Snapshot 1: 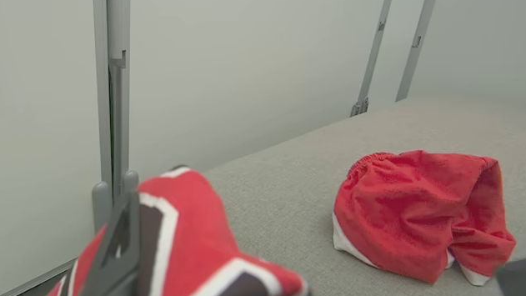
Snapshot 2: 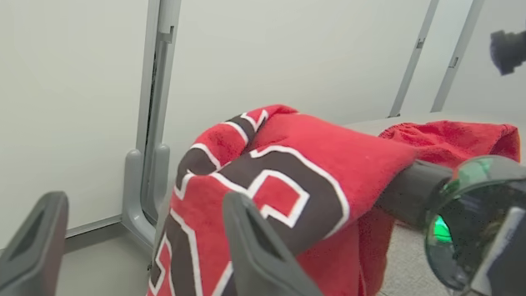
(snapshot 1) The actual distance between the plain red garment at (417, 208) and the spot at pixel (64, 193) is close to 59.2 cm.
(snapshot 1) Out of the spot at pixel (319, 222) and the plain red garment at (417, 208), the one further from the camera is the spot at pixel (319, 222).
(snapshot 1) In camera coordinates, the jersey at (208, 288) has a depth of 6.4 cm.
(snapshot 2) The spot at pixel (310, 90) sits 123.8 cm from the camera.
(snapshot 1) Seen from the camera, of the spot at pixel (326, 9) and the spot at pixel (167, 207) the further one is the spot at pixel (326, 9).
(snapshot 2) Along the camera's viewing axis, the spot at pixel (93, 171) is 79.4 cm out.
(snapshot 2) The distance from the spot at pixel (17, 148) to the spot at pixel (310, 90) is 82.7 cm.
